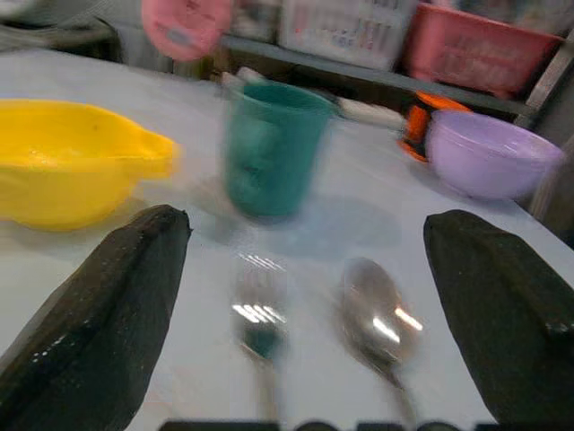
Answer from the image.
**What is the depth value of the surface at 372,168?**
45.6cm

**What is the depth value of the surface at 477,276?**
7.6cm

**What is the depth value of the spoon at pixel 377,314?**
20.3cm

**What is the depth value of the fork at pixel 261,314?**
20.4cm

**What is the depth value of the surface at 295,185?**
27.5cm

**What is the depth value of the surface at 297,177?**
27.1cm

